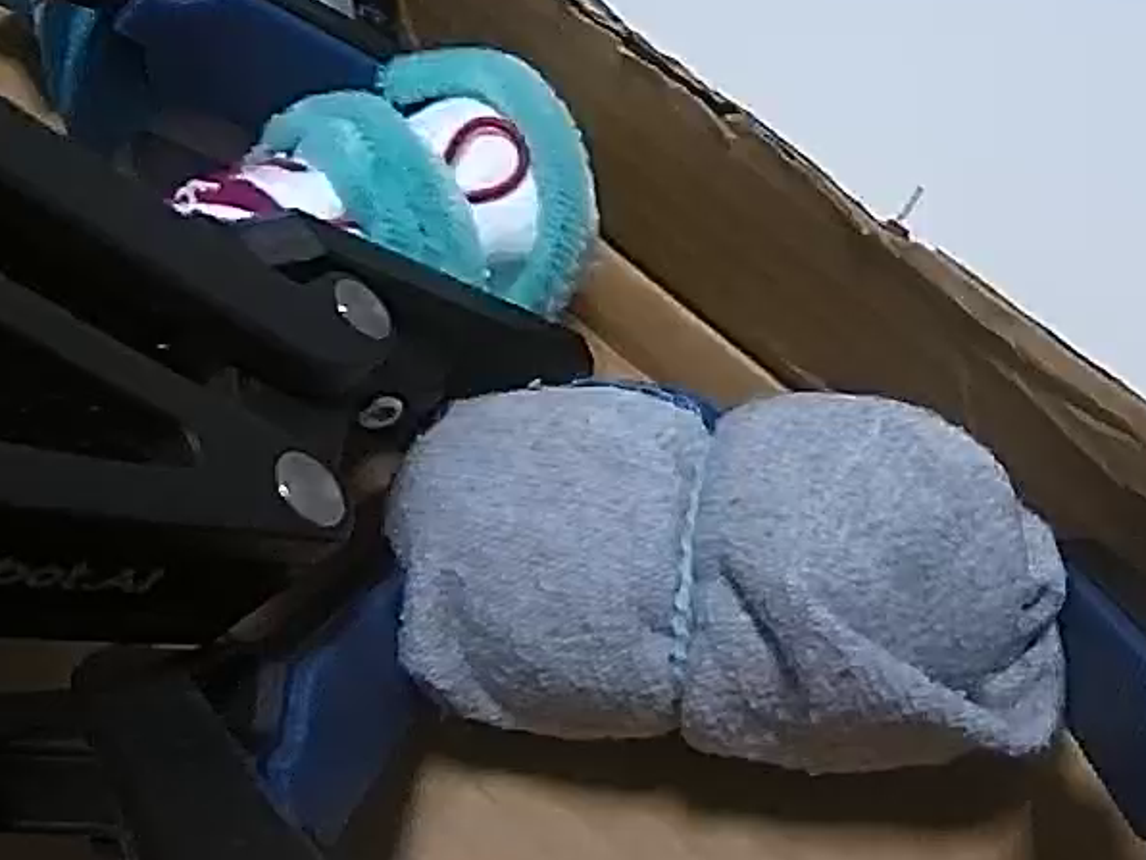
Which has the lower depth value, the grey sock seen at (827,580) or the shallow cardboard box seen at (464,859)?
The grey sock is nearer.

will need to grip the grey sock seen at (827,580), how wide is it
Just about 32 mm.

